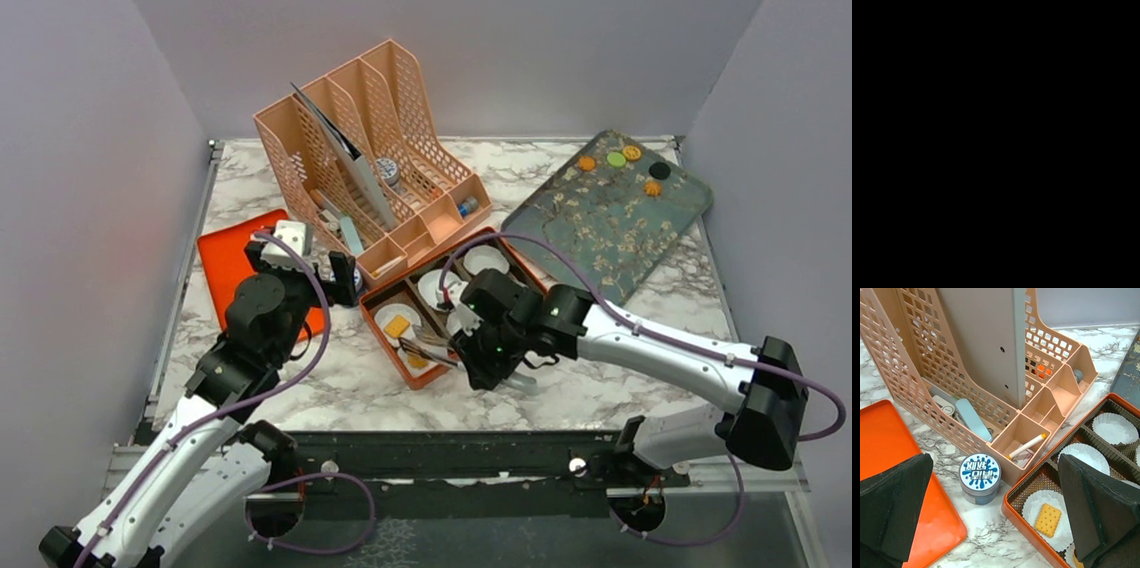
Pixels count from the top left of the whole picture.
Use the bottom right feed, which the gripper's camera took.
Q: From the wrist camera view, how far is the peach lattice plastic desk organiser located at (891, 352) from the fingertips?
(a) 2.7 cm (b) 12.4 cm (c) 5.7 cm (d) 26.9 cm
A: d
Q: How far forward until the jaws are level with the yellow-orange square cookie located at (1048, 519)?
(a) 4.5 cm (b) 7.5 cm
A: a
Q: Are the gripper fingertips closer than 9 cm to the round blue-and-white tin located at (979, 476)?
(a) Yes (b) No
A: b
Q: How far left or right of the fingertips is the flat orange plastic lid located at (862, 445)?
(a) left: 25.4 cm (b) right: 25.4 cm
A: a
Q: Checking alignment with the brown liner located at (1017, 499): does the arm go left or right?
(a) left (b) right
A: b
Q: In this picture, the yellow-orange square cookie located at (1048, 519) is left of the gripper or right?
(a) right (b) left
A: a
